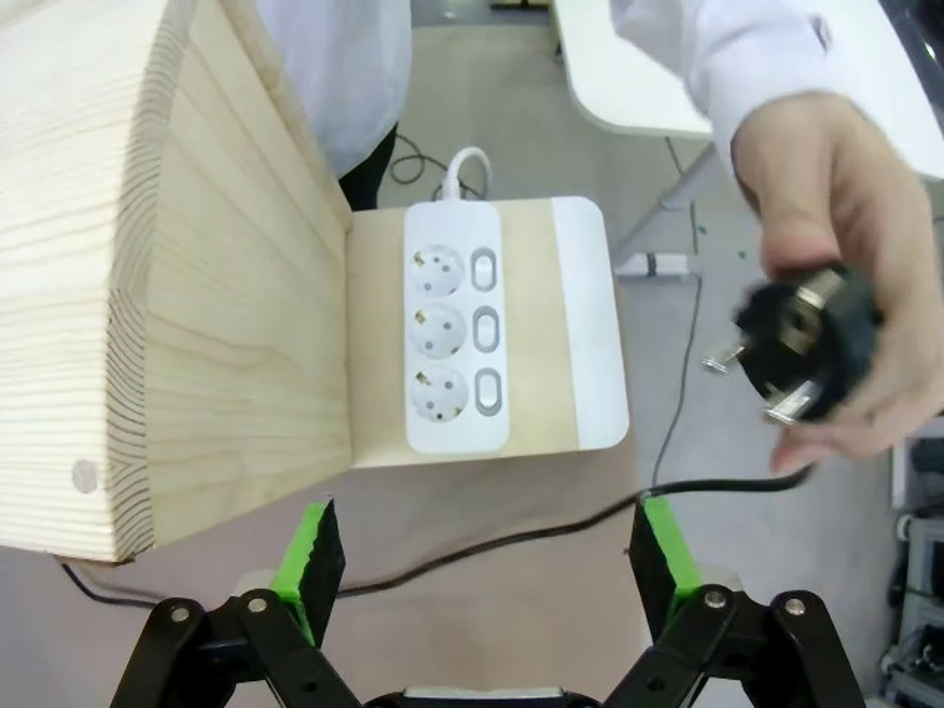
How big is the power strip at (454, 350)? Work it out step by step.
Real span ≈ 17.7 cm
Edges: (448, 201), (459, 453)
Apparent span = √((459 - 448)² + (453 - 201)²) = 252 px
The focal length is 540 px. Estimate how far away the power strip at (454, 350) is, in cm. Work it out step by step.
Depth = focal length · real span / apparent span = 540 · 17.7 / 252 = 37.9 cm
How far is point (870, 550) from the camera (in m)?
1.301
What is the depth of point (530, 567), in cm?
42.8
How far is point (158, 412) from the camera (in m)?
0.124
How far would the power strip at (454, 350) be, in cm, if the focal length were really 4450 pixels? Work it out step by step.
Depth = focal length · real span / apparent span = 4450 · 17.7 / 252 = 312.6 cm
